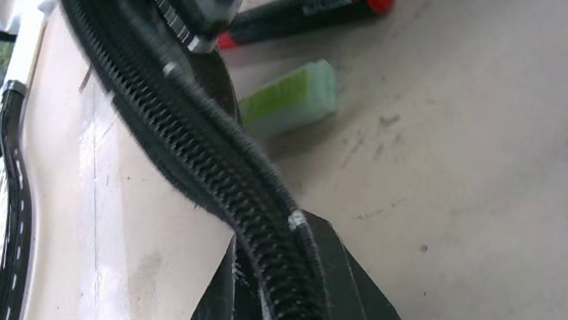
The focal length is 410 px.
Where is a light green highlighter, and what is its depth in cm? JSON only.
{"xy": [286, 97], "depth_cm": 15.2}
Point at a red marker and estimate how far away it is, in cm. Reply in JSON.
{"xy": [308, 9], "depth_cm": 15.7}
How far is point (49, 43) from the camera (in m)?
0.492
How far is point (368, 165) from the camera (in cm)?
13.4
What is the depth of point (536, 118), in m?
0.103
